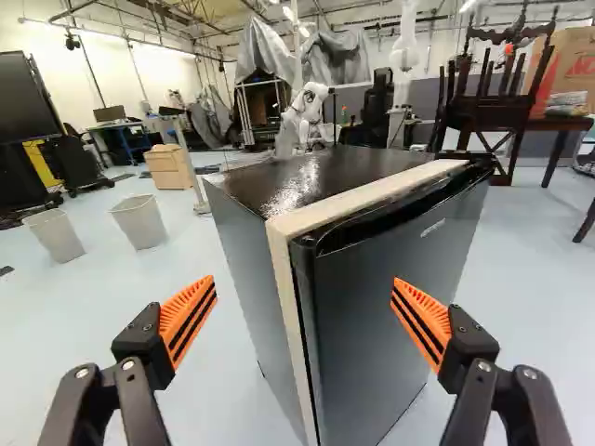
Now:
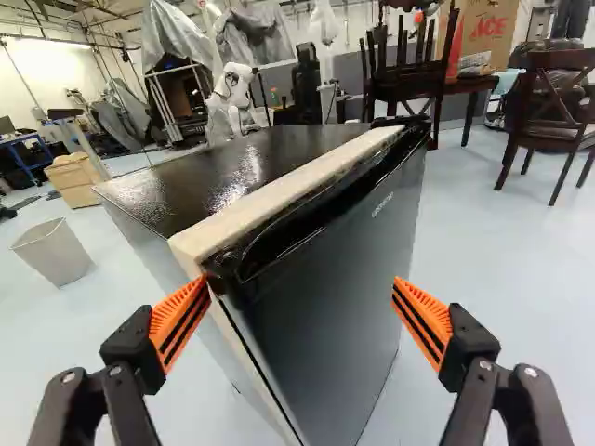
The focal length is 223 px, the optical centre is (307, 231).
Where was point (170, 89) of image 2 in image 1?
[252, 99]
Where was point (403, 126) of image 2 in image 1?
[466, 161]
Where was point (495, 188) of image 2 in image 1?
[573, 239]
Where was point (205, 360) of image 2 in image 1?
[240, 339]
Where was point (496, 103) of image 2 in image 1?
[591, 146]
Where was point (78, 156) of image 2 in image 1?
[172, 147]
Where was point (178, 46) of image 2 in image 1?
[267, 63]
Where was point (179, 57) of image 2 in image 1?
[266, 72]
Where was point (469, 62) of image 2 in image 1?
[560, 100]
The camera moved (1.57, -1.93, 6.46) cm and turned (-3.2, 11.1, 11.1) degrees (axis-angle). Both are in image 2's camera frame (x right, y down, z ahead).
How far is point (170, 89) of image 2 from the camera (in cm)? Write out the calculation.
In image 1: (252, 99)
Lens distortion: small
Without the rotation = (252, 99) rotated by (3.2, -11.1, -11.1) degrees = (171, 89)
Shift in x = 171 − 170 = 1 px, too small to triangulate
Depth ≈ 445.5 cm
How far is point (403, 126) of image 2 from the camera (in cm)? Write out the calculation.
In image 1: (466, 161)
Lens distortion: small
Without the rotation = (466, 161) rotated by (3.2, -11.1, -11.1) degrees = (395, 132)
Shift in x = 395 − 403 = -8 px, too small to triangulate
Depth ≈ 41.2 cm
